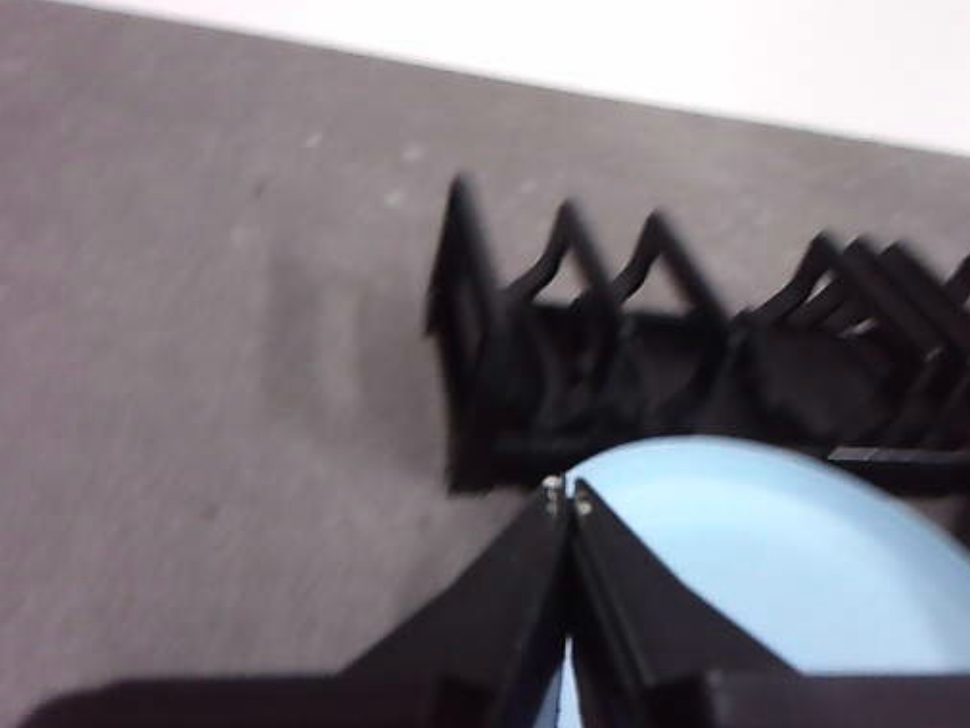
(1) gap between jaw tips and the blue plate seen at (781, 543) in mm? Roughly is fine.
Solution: 251 mm.
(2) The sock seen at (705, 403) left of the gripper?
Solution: Not visible.
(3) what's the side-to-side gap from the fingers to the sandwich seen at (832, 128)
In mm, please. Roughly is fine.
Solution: Not in the image.
